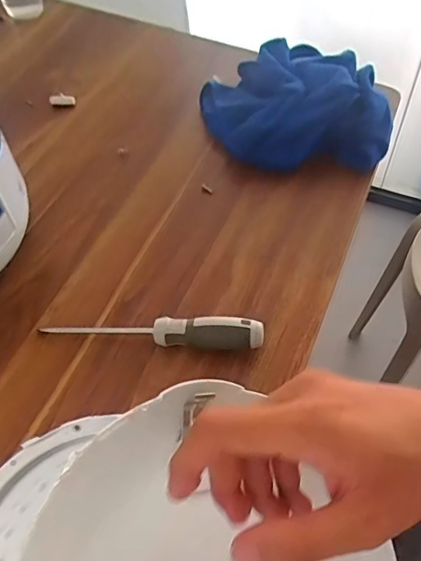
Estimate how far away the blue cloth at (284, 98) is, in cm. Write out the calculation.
Opposite edges: (200, 108), (391, 108)
True size across the view ≈ 20.9 cm
Apparent size = 391 - 200 = 191 px
Focal length ≈ 490 px
Depth = focal length × true size / apparent size = 490 × 20.9 / 191 = 53.6 cm
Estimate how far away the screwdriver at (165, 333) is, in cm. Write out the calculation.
Opposite edges: (37, 332), (265, 332)
True size across the view ≈ 18.7 cm
Apparent size = 265 - 37 = 228 px
Depth = focal length × true size / apparent size = 490 × 18.7 / 228 = 40.2 cm
